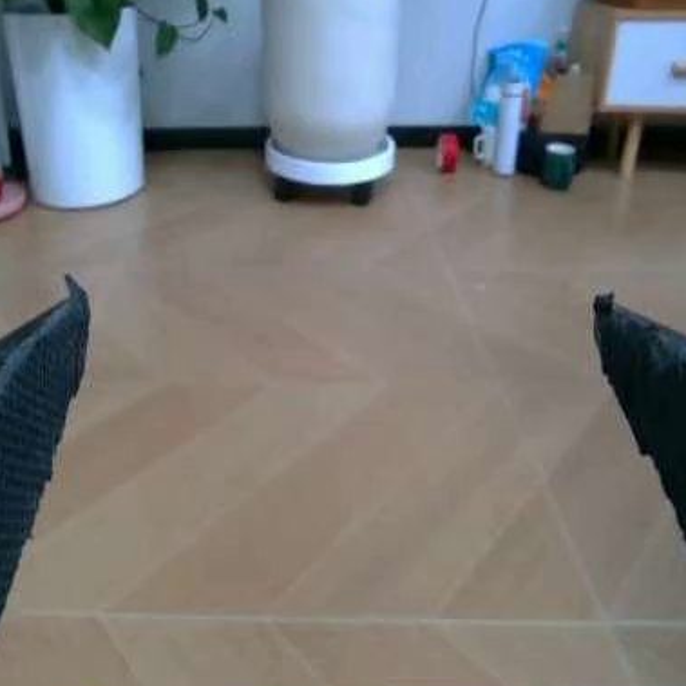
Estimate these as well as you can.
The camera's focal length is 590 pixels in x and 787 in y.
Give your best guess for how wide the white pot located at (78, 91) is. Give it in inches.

13.3 inches

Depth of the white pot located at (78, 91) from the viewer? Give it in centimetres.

160.8 centimetres

